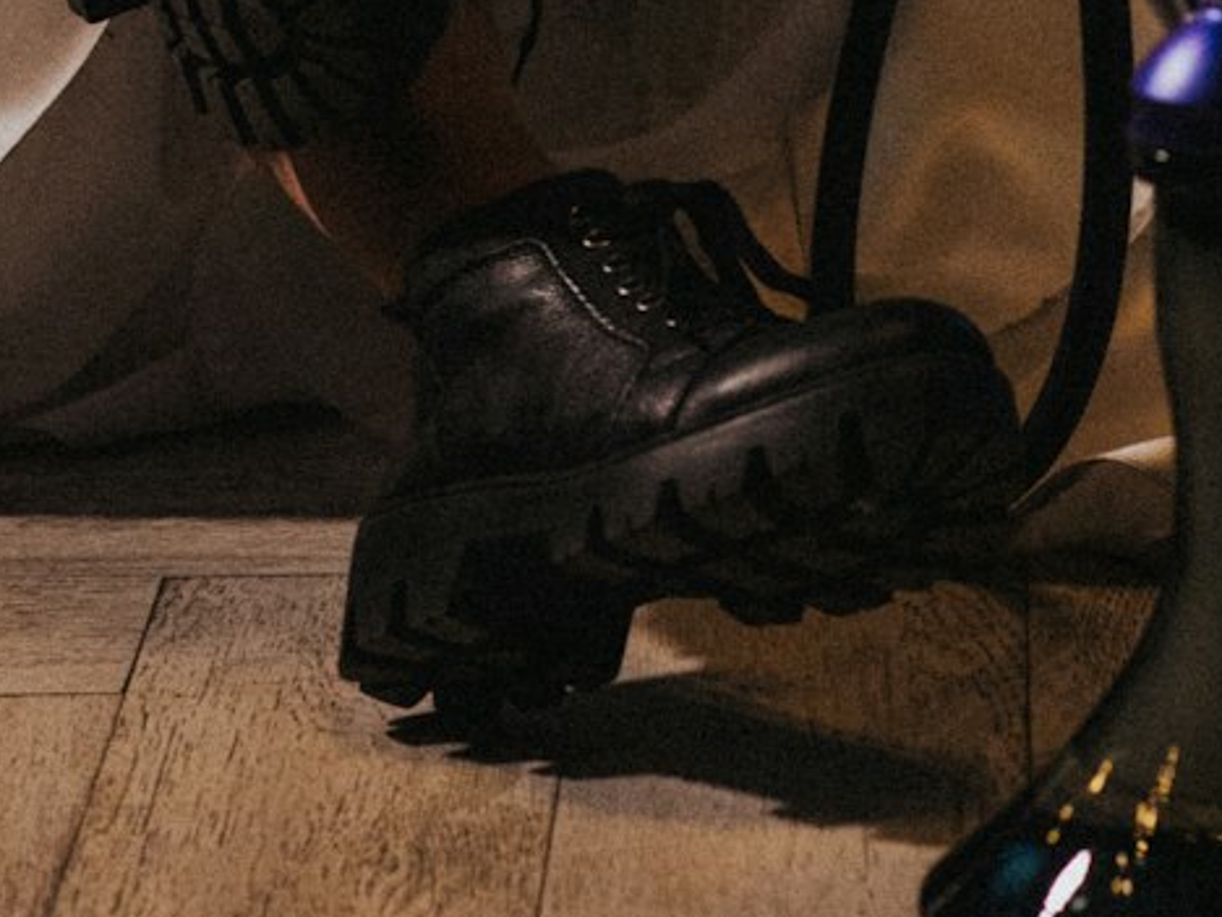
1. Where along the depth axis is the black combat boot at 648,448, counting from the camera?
approx. 1.99 metres
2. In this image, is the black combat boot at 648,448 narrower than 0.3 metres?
yes
